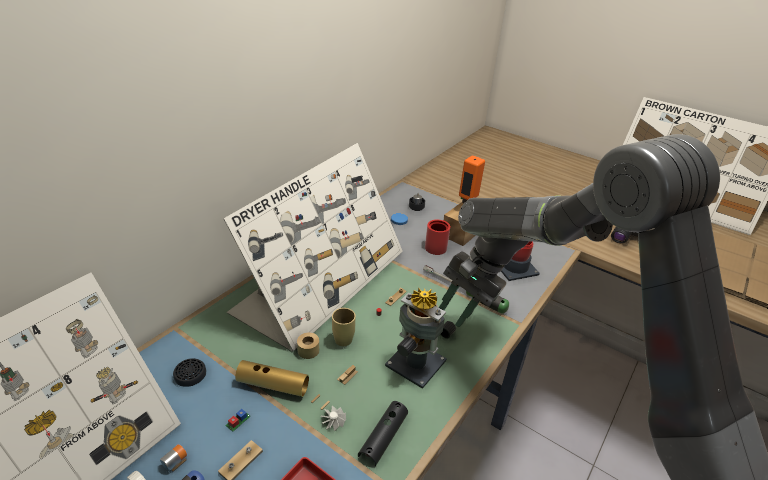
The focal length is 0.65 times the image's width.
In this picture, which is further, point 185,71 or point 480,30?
point 480,30

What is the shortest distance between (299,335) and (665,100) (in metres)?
1.38

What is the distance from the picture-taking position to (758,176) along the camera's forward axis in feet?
4.78

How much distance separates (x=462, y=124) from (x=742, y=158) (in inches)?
34.30

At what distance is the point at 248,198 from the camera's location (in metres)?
1.12

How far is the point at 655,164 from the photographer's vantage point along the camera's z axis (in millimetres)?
536

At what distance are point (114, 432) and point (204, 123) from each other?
551mm

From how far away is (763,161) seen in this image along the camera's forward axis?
1452mm

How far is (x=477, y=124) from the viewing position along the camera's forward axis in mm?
1985

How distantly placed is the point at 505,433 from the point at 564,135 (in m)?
1.09

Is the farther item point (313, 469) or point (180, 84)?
point (180, 84)

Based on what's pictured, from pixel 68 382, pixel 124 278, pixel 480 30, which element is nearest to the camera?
pixel 68 382

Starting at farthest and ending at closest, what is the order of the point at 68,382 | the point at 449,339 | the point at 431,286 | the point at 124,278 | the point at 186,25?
the point at 431,286 > the point at 449,339 > the point at 124,278 > the point at 186,25 > the point at 68,382

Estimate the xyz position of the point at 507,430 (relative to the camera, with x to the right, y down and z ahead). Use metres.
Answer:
(0.437, 0.675, 1.799)

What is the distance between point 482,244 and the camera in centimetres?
96.3

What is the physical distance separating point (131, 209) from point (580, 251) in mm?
1084

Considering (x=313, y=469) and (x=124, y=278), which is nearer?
(x=313, y=469)

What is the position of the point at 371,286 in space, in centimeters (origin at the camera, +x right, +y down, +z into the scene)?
(-3.0, 11.0, 120.7)

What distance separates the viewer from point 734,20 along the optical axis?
1.43 metres

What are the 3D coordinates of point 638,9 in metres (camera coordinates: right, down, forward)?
(0.778, -0.705, 1.554)

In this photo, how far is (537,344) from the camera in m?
2.14

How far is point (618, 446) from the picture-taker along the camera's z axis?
1.77 m

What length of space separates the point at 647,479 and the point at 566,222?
56.06 inches
